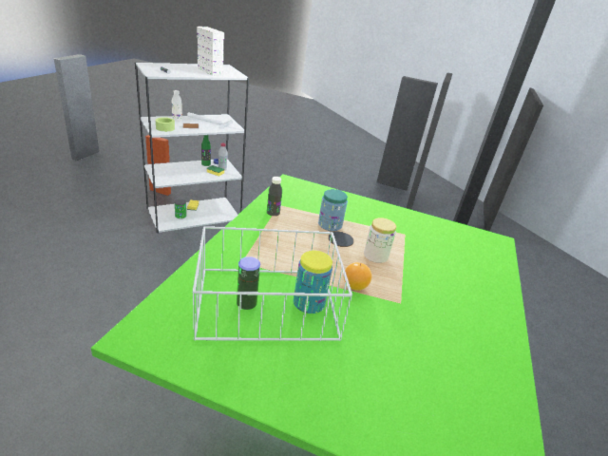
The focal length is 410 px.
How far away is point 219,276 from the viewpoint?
3.761 ft

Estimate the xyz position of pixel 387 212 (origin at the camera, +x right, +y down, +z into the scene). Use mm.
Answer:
(320, -60, 1594)

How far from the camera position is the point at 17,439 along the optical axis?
1416 millimetres

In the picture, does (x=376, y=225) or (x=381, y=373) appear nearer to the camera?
(x=381, y=373)

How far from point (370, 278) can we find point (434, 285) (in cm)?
23.1

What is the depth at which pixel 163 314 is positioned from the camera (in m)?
1.001

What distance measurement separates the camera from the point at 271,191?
4.639ft

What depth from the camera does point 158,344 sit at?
0.924 m

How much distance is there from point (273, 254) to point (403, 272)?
15.93 inches

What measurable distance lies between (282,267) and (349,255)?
23.0cm

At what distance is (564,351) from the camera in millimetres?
2122

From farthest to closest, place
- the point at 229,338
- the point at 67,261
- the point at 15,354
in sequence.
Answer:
the point at 67,261, the point at 15,354, the point at 229,338

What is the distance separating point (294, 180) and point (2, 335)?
4.635 feet

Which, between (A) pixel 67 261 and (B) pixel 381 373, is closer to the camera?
(B) pixel 381 373

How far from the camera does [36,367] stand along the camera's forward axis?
166.0 cm

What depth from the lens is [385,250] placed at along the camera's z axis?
1.266m

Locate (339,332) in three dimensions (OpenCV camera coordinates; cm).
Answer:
(8.7, 25.8, 101.5)
